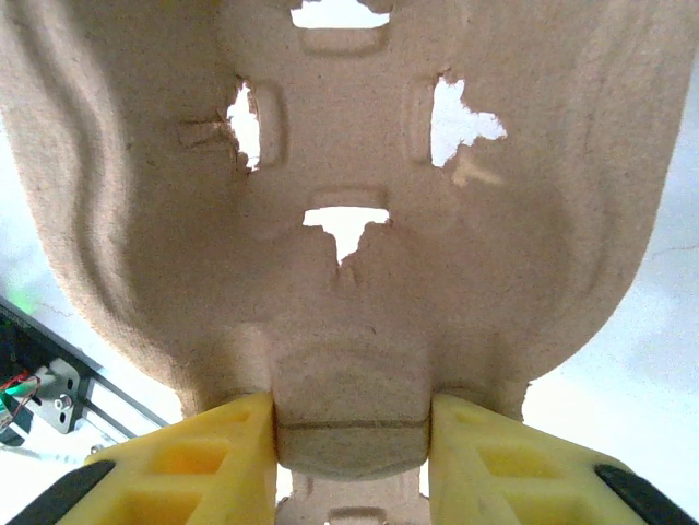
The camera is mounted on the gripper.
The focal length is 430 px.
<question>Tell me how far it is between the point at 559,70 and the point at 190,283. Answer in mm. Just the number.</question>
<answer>80</answer>
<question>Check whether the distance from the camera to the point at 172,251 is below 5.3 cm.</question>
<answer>no</answer>
